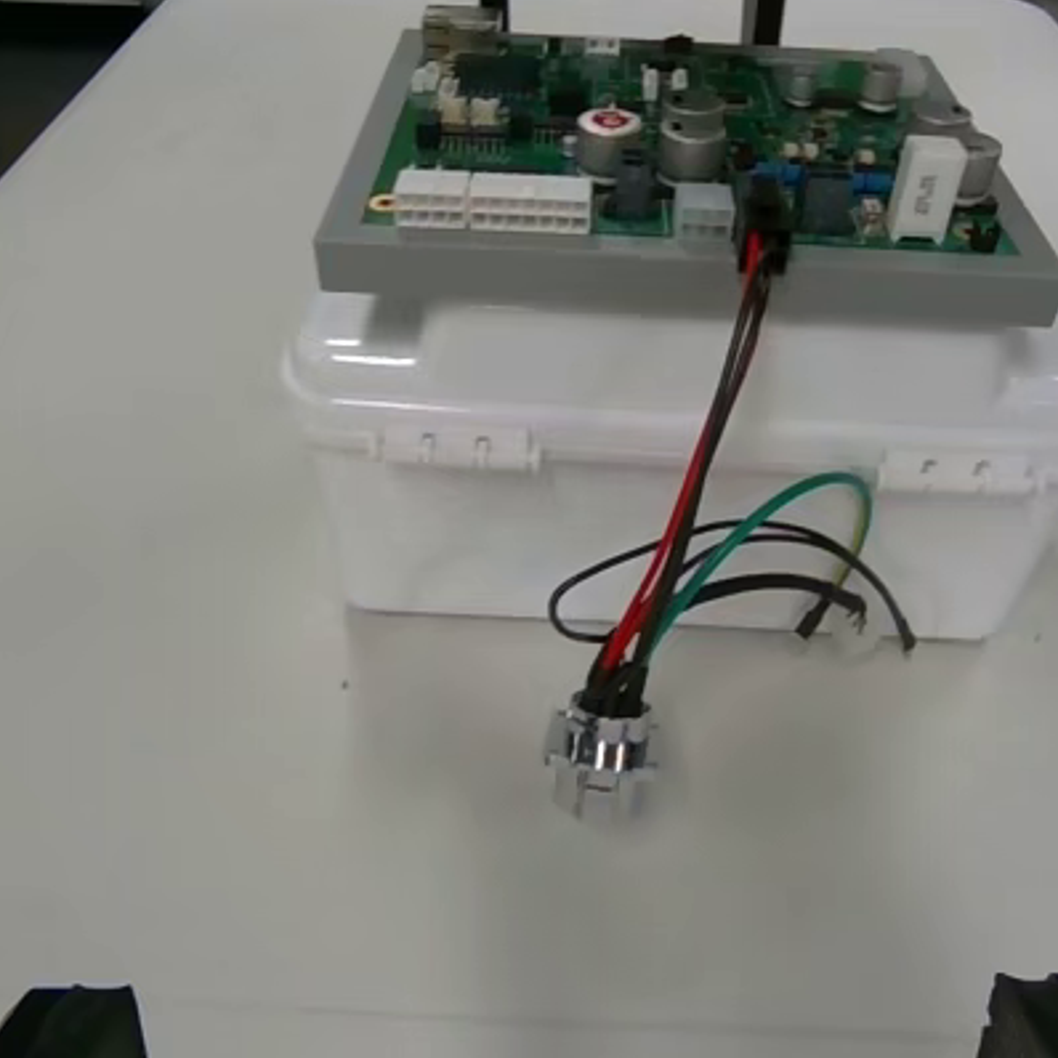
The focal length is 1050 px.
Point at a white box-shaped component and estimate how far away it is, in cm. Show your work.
Position in the image: (929, 179)
Edge pixels: (914, 239), (938, 135)
Size in the image = sqrt((938 - 914)^2 + (239 - 135)^2) = 107 px
Physical size: about 2.6 cm
Depth = focal length * physical size / size in the image = 1050 * 2.6 / 107 = 25.5 cm
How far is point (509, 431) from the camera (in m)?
0.298
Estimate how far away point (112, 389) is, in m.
0.460
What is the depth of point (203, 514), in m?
0.406
